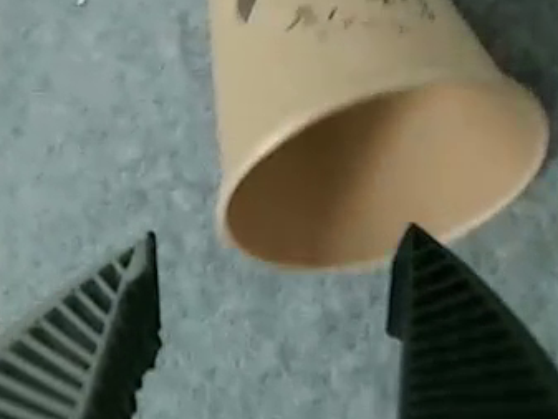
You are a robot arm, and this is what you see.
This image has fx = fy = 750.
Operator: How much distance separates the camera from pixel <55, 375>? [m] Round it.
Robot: 0.10m
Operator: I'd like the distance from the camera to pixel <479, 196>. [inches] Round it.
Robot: 8in
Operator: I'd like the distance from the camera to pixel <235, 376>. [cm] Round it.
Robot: 26cm
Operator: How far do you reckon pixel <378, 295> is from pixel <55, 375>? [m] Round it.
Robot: 0.15m
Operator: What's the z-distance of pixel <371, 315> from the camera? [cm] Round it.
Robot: 23cm
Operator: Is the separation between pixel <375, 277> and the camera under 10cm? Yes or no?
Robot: No
